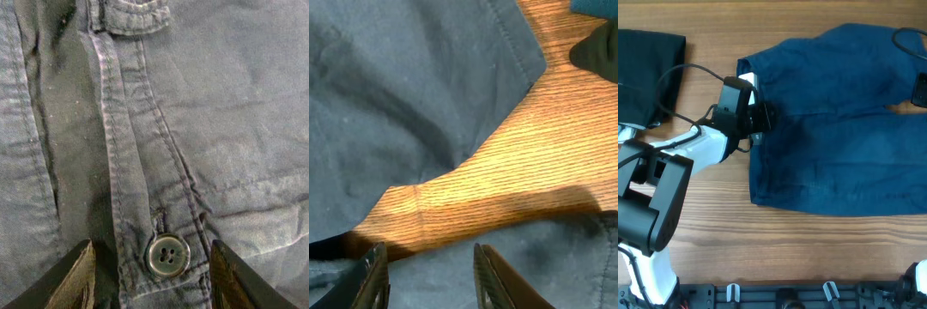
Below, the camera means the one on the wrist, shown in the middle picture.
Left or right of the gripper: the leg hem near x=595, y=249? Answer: right
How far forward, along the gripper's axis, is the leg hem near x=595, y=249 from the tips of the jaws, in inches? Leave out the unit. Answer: 2.0
